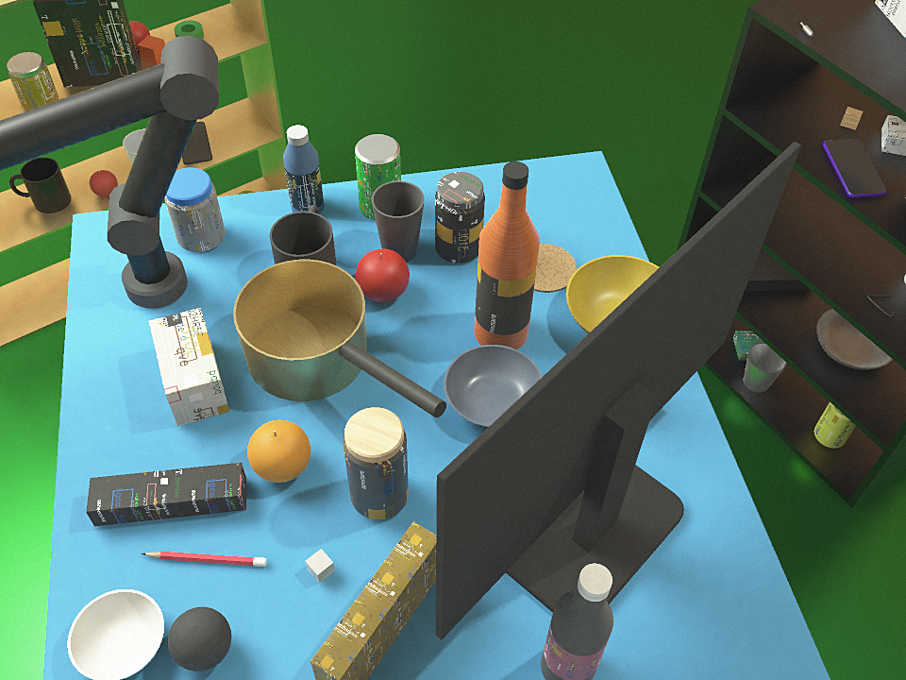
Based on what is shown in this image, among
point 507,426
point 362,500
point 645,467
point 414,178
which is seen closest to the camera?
point 507,426

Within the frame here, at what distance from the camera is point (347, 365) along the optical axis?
1253 mm

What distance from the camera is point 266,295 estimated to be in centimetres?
131.5

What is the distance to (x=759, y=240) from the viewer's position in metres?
1.021

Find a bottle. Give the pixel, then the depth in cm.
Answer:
(507, 265), 118.4 cm

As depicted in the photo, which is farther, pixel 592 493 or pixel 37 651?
pixel 37 651

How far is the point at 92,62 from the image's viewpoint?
2018 mm

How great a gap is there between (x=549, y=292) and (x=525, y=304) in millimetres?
145

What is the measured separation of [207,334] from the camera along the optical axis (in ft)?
4.077

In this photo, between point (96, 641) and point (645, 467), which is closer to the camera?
point (96, 641)

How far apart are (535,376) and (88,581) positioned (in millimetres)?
601

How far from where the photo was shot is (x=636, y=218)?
2.624m

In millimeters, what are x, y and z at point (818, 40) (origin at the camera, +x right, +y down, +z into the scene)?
(629, -515, 1651)

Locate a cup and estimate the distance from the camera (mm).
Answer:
(398, 228), 1353 mm

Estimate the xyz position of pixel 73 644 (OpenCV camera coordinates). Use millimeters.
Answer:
(-412, 330, 1040)

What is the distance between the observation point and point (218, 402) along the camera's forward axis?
123.4cm

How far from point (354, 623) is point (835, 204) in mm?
1496

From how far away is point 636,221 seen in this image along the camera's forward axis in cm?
261.8

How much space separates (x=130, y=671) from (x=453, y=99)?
220.7 centimetres
